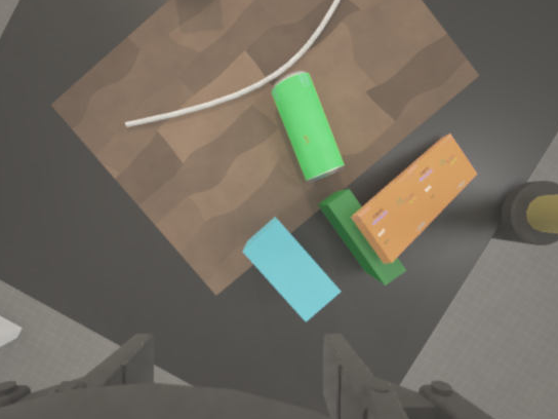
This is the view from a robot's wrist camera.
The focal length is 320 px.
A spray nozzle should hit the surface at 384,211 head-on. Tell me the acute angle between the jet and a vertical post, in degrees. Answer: 24
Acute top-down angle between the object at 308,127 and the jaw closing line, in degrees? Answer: 68
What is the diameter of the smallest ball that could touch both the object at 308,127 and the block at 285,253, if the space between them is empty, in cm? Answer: 6
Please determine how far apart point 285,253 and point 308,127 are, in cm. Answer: 16
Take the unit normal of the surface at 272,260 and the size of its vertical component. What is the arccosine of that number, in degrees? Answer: 0
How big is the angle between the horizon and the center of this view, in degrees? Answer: 87
